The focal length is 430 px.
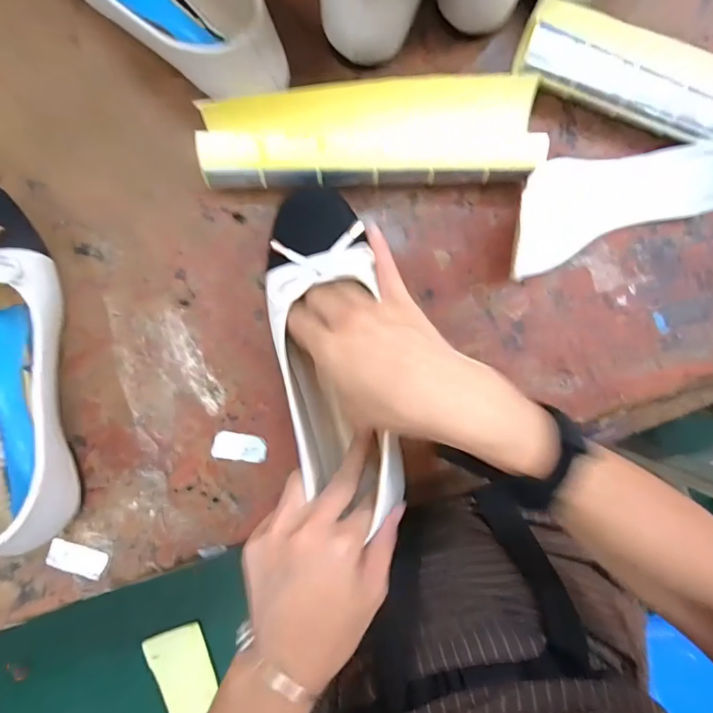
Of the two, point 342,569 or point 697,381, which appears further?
point 697,381

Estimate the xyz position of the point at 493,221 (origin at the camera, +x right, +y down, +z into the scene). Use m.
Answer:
(0.113, -0.112, 0.346)

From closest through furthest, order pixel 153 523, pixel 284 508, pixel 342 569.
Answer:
pixel 342 569, pixel 284 508, pixel 153 523

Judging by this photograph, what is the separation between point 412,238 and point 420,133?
7.7 cm

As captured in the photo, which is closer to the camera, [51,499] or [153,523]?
[51,499]

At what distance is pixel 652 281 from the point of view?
1.149 ft

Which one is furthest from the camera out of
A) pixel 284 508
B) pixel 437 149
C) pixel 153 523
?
pixel 153 523

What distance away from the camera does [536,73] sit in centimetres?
31.1

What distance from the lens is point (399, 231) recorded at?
1.131ft

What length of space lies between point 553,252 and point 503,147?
0.089m

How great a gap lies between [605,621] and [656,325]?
0.244m

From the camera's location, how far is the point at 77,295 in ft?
1.113

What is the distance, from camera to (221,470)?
351mm

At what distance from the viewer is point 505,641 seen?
31.4 cm

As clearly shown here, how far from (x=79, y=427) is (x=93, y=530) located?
8.1 centimetres

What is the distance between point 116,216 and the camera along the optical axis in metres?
0.340

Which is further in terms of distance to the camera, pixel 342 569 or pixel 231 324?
pixel 231 324

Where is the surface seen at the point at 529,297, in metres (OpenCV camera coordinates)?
(0.144, -0.050, 0.351)

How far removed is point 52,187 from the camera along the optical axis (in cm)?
33.8

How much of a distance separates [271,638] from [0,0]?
1.585 ft

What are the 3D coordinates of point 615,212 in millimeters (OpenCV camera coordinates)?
(210, -117, 335)

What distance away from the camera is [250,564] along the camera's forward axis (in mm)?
276

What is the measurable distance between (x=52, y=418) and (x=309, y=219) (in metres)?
0.224
